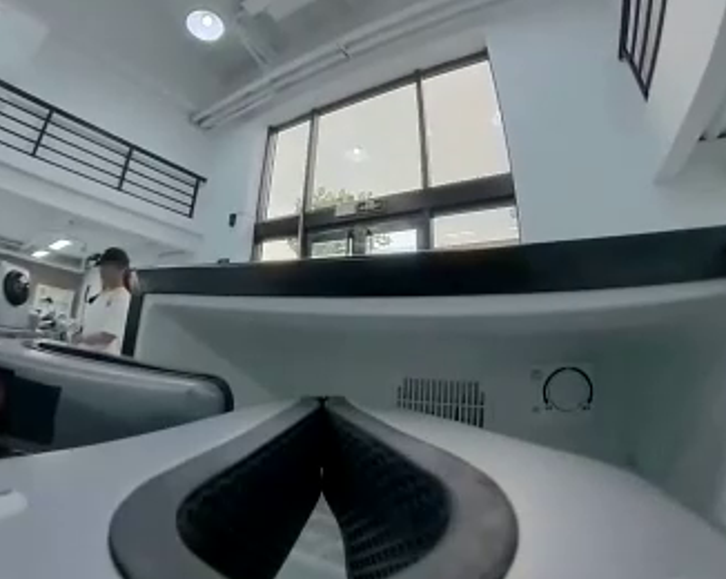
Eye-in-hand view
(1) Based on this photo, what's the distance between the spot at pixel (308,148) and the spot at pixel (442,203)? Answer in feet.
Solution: 7.1
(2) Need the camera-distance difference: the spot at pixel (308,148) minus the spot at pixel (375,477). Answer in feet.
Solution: 14.0
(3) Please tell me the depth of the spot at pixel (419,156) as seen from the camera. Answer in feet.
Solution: 11.7
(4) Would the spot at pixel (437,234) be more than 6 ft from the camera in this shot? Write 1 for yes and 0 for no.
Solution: 1
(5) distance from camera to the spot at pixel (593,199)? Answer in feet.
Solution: 8.0
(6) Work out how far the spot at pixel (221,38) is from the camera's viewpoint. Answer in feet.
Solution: 11.7
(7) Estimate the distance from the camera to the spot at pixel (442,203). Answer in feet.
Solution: 11.1
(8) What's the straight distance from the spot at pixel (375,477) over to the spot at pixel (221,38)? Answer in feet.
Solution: 17.2
